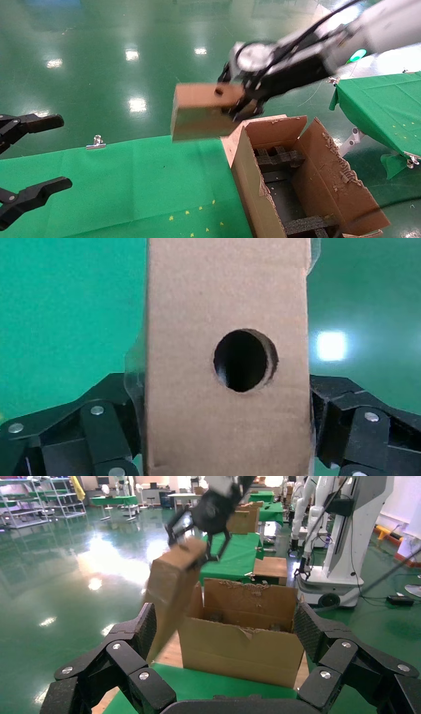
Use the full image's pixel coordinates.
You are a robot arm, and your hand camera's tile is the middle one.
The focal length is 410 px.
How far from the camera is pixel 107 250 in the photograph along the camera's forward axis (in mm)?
605

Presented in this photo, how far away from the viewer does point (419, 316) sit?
0.789 meters

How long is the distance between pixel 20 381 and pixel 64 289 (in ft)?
0.467

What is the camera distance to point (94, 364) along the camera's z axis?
0.576 metres

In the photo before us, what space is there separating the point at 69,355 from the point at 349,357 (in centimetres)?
49.1

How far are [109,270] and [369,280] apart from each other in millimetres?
488

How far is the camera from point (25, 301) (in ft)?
1.812

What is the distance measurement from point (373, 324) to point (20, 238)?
2.029 feet

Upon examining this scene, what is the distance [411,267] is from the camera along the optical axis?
797mm

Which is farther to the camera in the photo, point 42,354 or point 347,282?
point 347,282

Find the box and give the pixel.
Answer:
[229, 353]

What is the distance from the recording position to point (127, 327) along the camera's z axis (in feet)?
1.968

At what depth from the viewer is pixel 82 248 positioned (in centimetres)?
59.2

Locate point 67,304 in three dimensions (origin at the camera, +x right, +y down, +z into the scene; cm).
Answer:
(-20.3, -7.4, 57.4)

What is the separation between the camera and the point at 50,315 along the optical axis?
562 mm

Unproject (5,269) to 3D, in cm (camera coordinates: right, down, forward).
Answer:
(-28.0, -12.0, 54.6)
